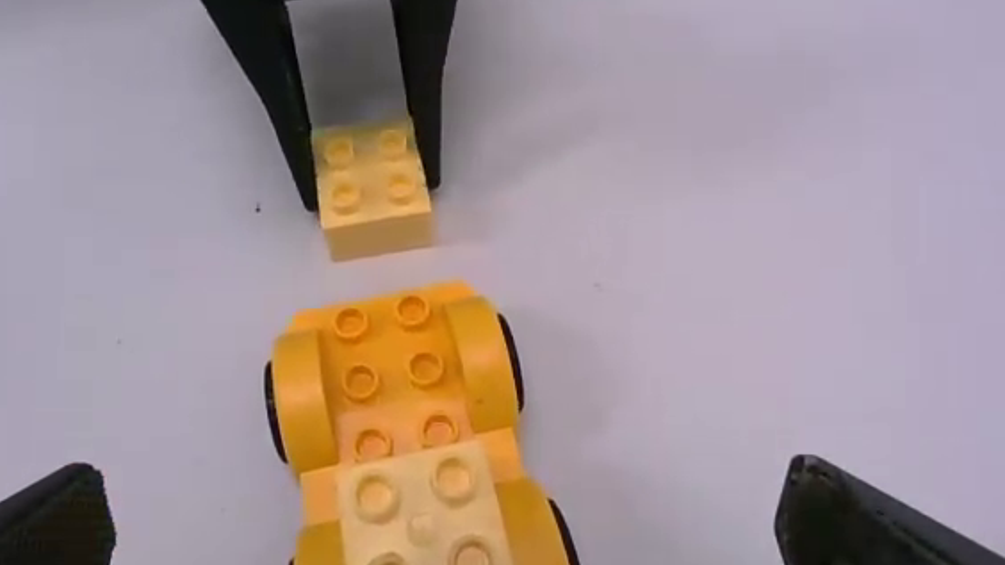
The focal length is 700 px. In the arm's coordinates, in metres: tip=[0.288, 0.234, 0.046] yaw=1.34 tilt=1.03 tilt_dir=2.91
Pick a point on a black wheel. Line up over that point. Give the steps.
Black wheel: at (567, 540)
Going straight down, the gripper lands at: (445, 557)
Gap right in the image: about 0.026 m
Gap up in the image: about 0.005 m
Image right, in the arm's axes = (cos(yaw), sin(yaw)) = (cos(1.34), sin(1.34)) = (0.229, 0.973)
Image up, in the arm's axes = (-sin(yaw), cos(yaw)) = (-0.973, 0.229)
Move = gap right * image right + gap up * image up = 0.026 * (0.229, 0.973) + 0.005 * (-0.973, 0.229) = (0.001, 0.026) m
Goal = tip + move = (0.288, 0.234) + (0.001, 0.026) = (0.289, 0.260) m
Distance to move = sqrt(0.001^2 + 0.026^2) = 0.026 m
Lined up before the move (within 0.02 m)? 0.026 >= 0.02, so no
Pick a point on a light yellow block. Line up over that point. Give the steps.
Light yellow block: at (373, 193)
Going straight down, the gripper lands at: (445, 557)
Gap right in the image: about -0.019 m
Gap up in the image: about 0.100 m
Image right, in the arm's axes = (cos(yaw), sin(yaw)) = (cos(1.34), sin(1.34)) = (0.229, 0.973)
Image up, in the arm's axes = (-sin(yaw), cos(yaw)) = (-0.973, 0.229)
Move = gap right * image right + gap up * image up = -0.019 * (0.229, 0.973) + 0.100 * (-0.973, 0.229) = (-0.102, 0.004) m
Goal = tip + move = (0.288, 0.234) + (-0.102, 0.004) = (0.186, 0.238) m
Distance to move = sqrt((-0.102)^2 + 0.004^2) = 0.102 m
Lined up before the move (within 0.02 m)? 0.102 >= 0.02, so no
